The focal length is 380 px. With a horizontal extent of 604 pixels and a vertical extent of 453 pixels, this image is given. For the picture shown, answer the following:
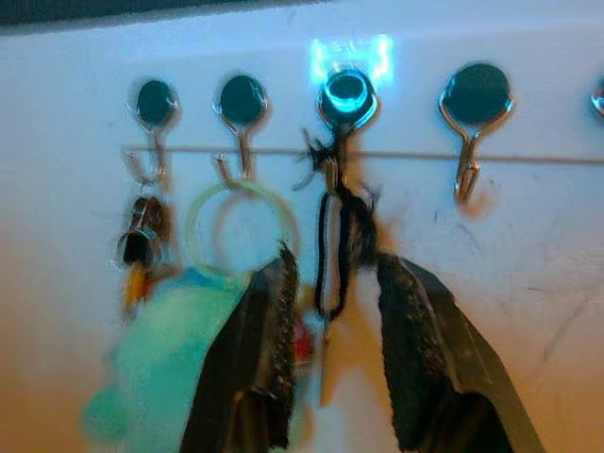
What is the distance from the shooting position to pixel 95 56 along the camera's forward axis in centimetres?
19.5

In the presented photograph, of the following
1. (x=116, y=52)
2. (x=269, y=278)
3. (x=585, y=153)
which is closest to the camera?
(x=269, y=278)

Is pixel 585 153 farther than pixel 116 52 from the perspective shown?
No

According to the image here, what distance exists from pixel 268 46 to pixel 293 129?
0.119 ft

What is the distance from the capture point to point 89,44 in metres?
0.196

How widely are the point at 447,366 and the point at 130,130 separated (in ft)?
0.597

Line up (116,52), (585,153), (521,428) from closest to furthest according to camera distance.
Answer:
(521,428) < (585,153) < (116,52)

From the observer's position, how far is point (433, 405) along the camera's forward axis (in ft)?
0.237

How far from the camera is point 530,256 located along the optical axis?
0.134 meters

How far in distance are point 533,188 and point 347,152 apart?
6.7 centimetres

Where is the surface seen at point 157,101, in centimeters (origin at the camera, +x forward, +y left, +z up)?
(18.2, 6.9, 5.7)

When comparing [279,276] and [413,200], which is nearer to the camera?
[279,276]

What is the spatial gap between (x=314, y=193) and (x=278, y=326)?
0.082 m

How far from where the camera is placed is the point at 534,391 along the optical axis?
0.450ft

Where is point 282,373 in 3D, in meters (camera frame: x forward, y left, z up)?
(0.076, 0.004, -0.030)

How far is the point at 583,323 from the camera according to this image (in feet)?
0.427

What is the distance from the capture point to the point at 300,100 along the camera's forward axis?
156 millimetres

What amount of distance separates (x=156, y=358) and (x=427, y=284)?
0.106 m

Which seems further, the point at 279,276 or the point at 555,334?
the point at 555,334

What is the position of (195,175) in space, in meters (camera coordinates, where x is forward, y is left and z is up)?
(0.180, 0.050, 0.022)

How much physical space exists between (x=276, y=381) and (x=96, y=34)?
0.658ft

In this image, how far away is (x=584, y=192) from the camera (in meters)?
0.126

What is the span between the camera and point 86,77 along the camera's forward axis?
199mm
